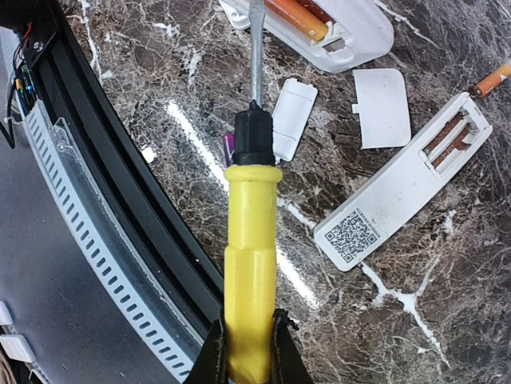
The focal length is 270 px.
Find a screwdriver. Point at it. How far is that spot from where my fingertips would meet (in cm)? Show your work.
Where the fingertips would meet: pixel (248, 331), depth ≈ 9.4 cm
Screwdriver: pixel (252, 175), depth ≈ 8.1 cm
Forward = object depth − fingertip depth = 8.1 − 9.4 = -1.3 cm
Right of the fingertips ≈ 0.1 cm
Down from the fingertips ≈ -5.7 cm
Total distance = √(forward² + right² + down²) = √((-1.3)² + 0.1² + (-5.7)²) = 5.8 cm
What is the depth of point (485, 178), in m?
0.153
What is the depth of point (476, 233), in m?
0.159
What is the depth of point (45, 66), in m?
0.241
